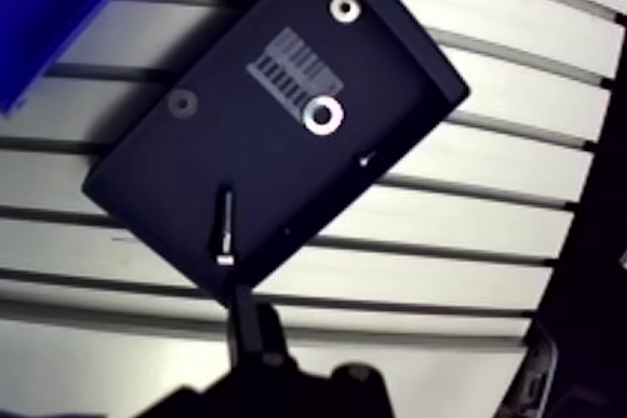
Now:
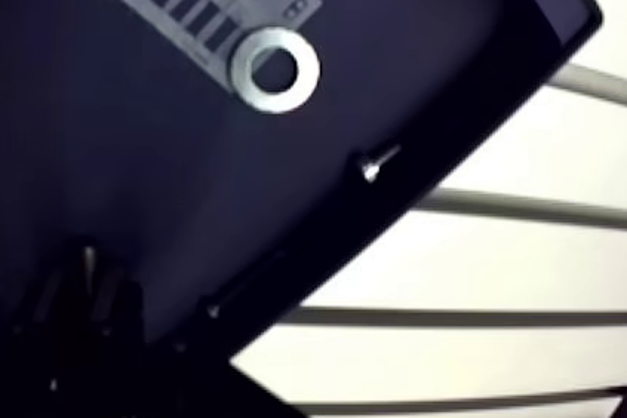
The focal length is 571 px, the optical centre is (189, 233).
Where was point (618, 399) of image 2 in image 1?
[529, 321]
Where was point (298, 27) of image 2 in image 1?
[333, 96]
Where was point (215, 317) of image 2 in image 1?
[287, 234]
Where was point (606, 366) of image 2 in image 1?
[516, 294]
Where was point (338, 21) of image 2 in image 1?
[351, 93]
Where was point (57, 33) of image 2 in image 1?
[225, 92]
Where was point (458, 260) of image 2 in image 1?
[410, 213]
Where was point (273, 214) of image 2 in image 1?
[317, 183]
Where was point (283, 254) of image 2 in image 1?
[322, 202]
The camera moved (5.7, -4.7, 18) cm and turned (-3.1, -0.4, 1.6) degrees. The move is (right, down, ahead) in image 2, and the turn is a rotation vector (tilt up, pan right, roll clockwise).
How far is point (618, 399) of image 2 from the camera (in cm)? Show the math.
In image 1: (529, 321)
Lens distortion: too large to triangulate
Depth ≈ 23.4 cm
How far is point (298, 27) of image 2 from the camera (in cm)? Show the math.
In image 1: (333, 96)
Lens distortion: too large to triangulate
Depth ≈ 14.3 cm
